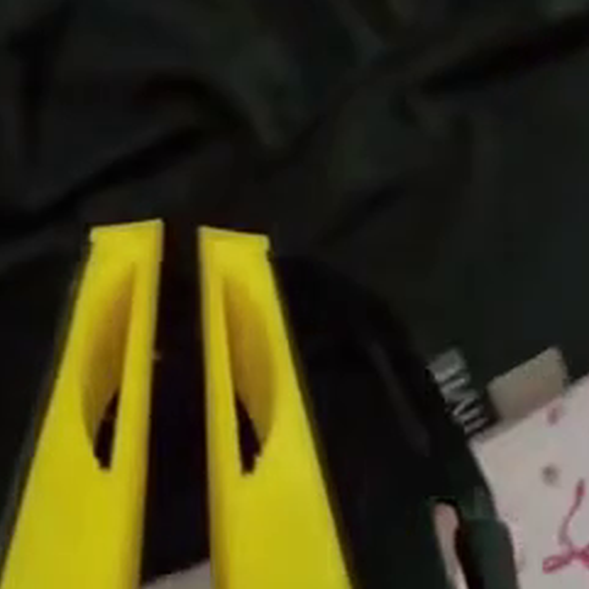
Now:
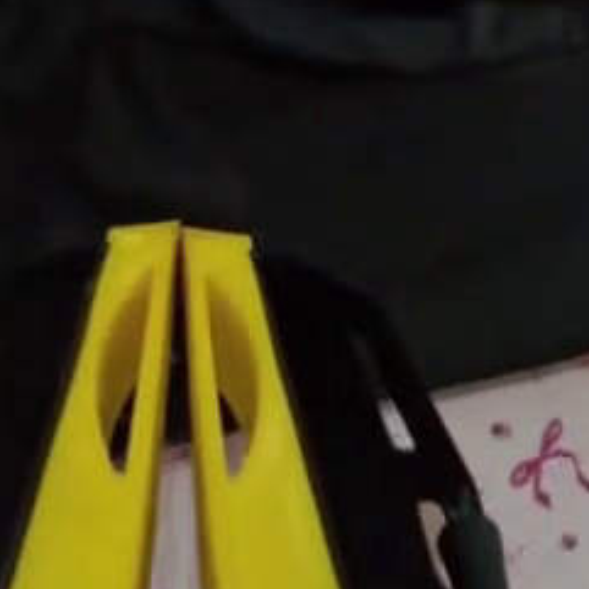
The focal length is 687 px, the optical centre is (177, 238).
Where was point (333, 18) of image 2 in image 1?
out of view
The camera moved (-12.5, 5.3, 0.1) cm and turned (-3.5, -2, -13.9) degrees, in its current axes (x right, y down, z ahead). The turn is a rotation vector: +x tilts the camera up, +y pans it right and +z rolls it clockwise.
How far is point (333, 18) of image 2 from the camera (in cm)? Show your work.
Match in image 1: out of view, so can't triangulate
Depth ≈ 22.4 cm
